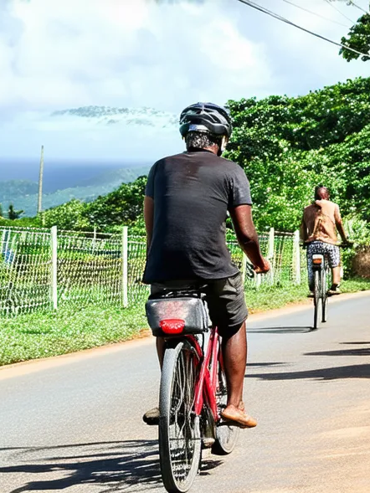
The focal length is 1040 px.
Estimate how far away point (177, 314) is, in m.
5.008
